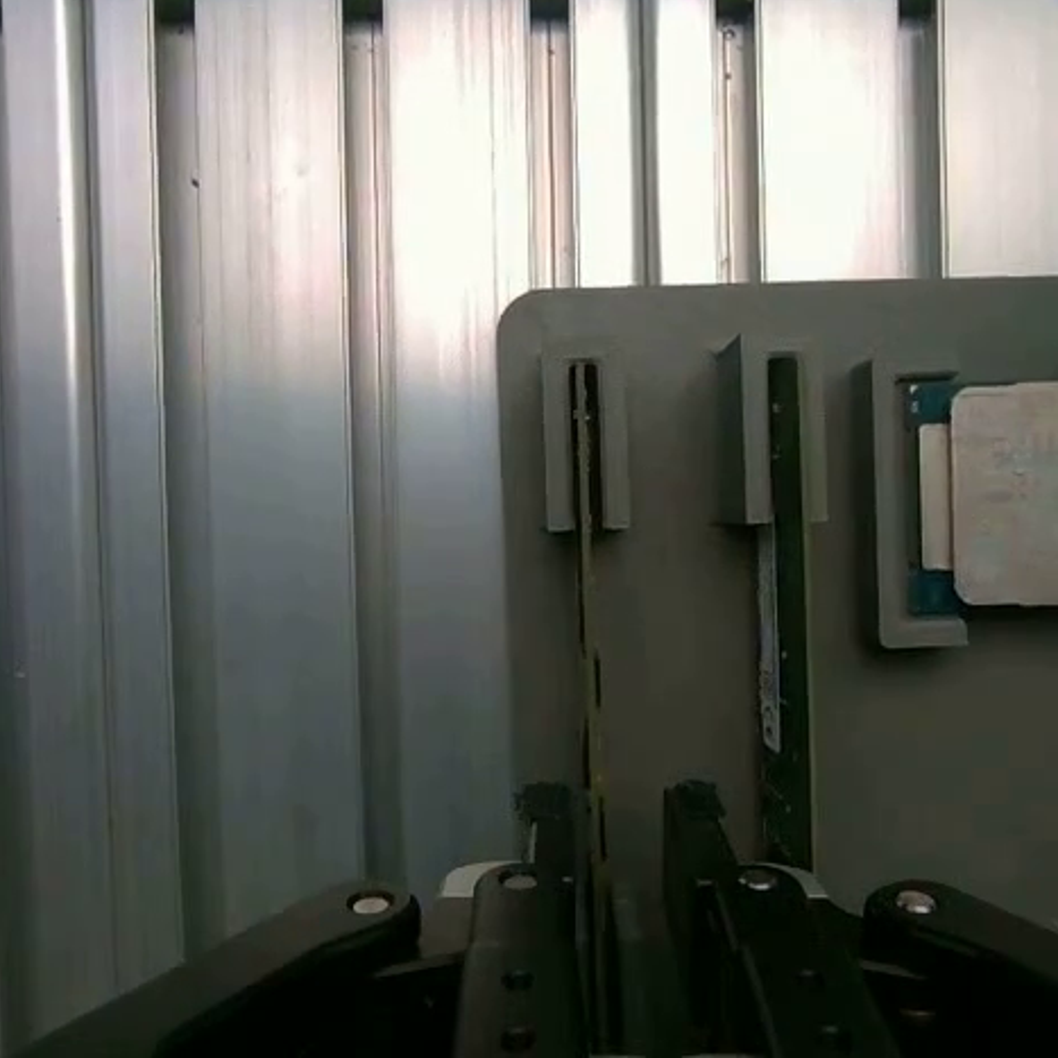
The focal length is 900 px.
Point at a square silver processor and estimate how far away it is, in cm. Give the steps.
Position in the image: (1050, 456)
Edge pixels: (1052, 384), (1057, 603)
Size in pixels = sqrt((1057 - 1052)**2 + (603 - 384)**2) = 219 px
Actual size ~ 4.3 cm
Depth = focal length * actual size / size in pixels = 900 * 4.3 / 219 = 17.7 cm
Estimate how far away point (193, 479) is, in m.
0.191
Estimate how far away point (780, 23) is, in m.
0.191
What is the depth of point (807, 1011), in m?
0.078
